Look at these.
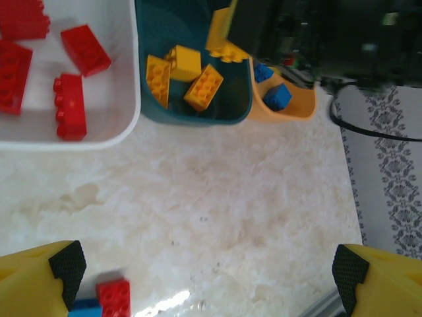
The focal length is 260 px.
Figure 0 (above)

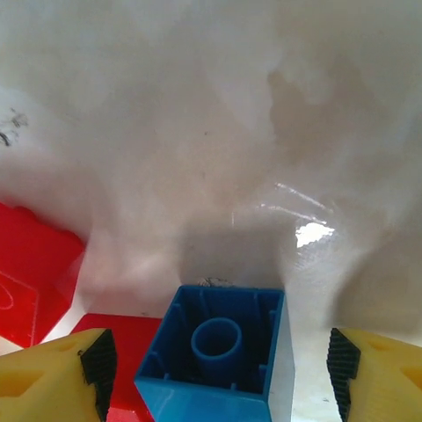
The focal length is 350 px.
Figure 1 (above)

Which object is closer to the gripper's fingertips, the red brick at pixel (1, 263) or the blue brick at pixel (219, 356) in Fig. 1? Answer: blue brick
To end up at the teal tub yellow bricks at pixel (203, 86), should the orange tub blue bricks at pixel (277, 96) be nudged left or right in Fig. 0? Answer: left
